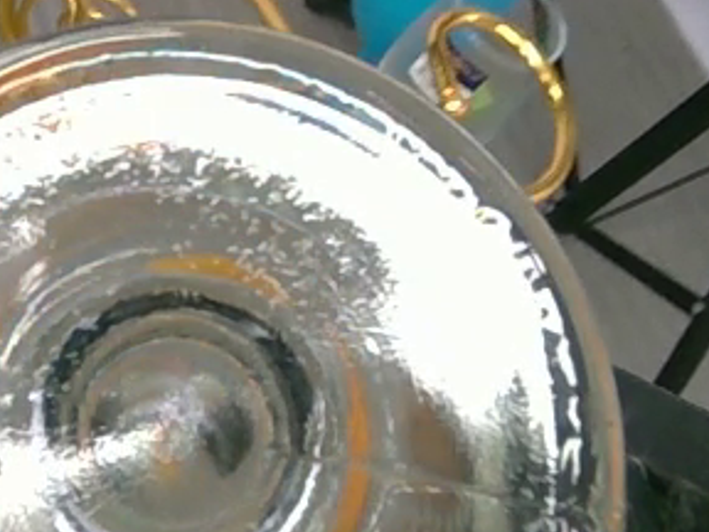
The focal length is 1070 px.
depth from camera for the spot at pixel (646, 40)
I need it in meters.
0.796 meters

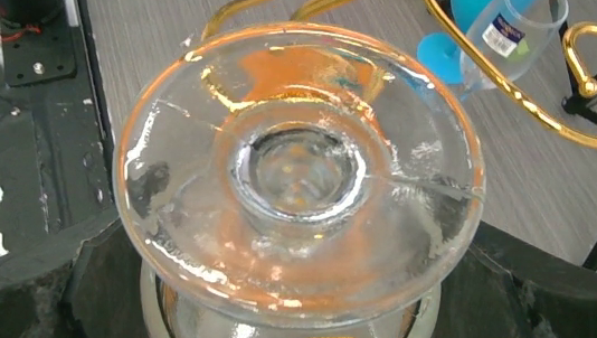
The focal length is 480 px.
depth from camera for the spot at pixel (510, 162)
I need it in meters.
0.529 meters

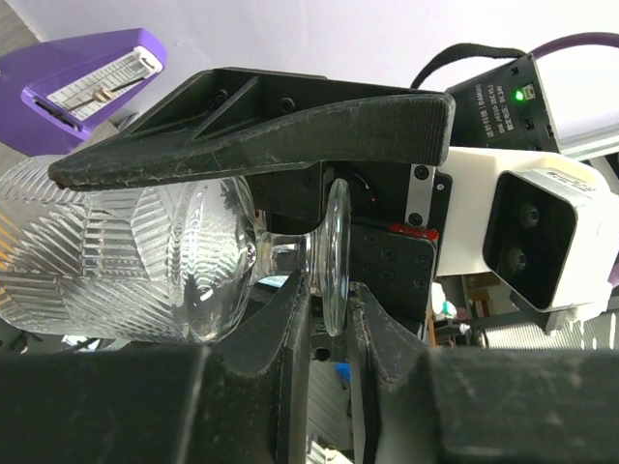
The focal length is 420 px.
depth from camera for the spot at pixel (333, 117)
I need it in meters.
0.133 meters

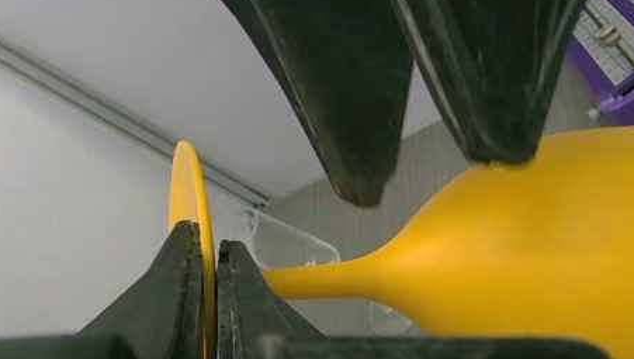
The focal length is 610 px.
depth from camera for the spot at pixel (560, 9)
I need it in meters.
0.129 meters

